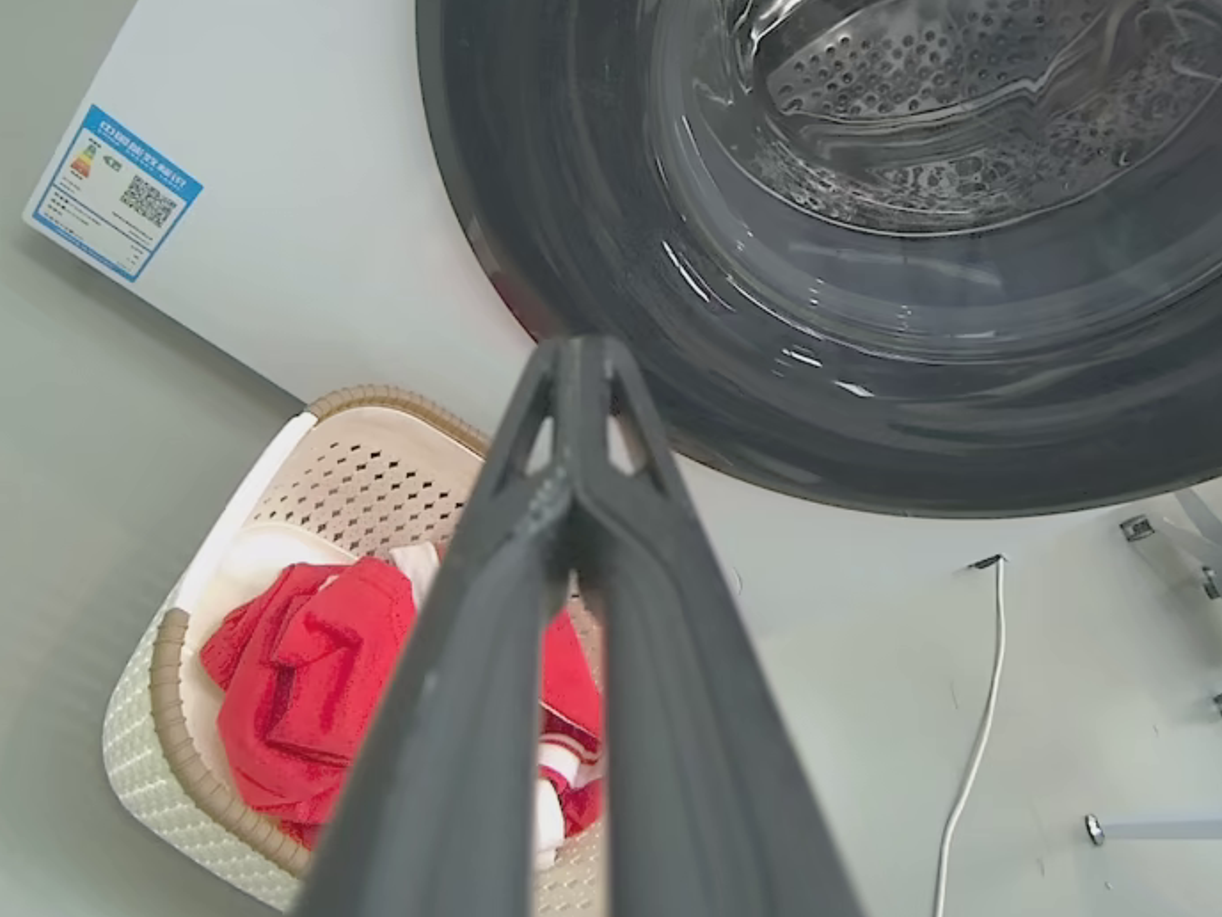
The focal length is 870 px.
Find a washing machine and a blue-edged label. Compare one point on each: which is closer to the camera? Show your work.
Washing machine: pixel (1004, 41), depth ≈ 39.6 cm
Blue-edged label: pixel (119, 192), depth ≈ 49.1 cm
Comparison: 39.6 < 49.1
Closer: washing machine
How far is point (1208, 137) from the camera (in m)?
0.393
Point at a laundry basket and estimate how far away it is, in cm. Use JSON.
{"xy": [365, 471], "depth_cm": 51.4}
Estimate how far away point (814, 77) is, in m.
0.419
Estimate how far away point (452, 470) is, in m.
0.514
